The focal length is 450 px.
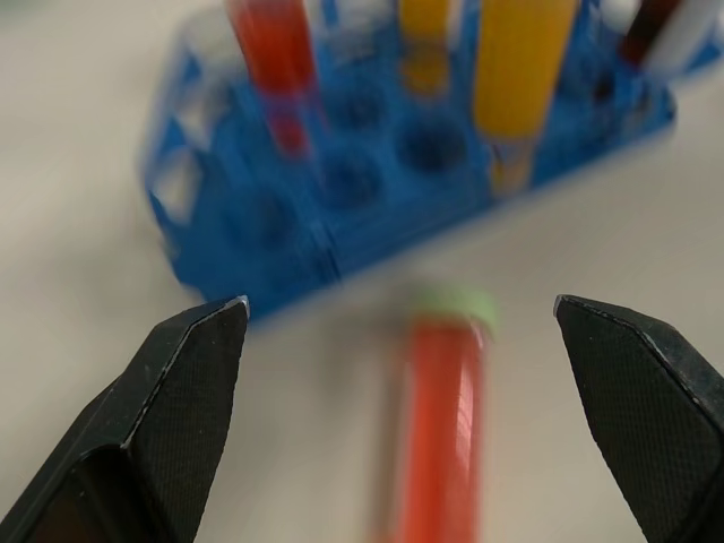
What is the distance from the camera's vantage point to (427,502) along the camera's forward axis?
5.67 inches

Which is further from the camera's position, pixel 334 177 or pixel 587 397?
pixel 334 177

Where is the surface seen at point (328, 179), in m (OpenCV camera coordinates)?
(-0.015, -0.037, 0.176)

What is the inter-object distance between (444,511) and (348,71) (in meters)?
0.174

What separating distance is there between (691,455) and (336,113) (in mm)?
165

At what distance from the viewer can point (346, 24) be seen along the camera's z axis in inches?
7.96

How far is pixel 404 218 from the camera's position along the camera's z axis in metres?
0.170

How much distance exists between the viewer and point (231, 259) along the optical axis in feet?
0.557

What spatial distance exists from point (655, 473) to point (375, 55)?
0.603ft

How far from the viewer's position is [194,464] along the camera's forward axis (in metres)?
0.070

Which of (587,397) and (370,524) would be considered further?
(370,524)

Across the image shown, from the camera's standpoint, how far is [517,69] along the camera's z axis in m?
0.144

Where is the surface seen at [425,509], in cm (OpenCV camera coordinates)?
(1.9, 7.6, 14.3)

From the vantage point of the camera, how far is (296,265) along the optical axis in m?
0.168

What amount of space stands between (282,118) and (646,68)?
0.498 feet

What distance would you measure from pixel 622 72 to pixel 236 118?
16.3 centimetres

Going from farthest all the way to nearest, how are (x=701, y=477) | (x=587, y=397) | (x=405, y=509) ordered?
(x=405, y=509) > (x=587, y=397) > (x=701, y=477)

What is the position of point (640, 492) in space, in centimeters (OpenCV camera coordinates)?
(4.3, 3.5, 7.1)

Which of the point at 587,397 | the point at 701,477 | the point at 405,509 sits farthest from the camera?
the point at 405,509

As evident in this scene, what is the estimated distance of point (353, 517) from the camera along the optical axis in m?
0.149

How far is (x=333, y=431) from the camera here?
0.161 metres

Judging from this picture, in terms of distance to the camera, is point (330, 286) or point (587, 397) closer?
point (587, 397)

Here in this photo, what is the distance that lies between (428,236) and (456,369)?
0.052 m
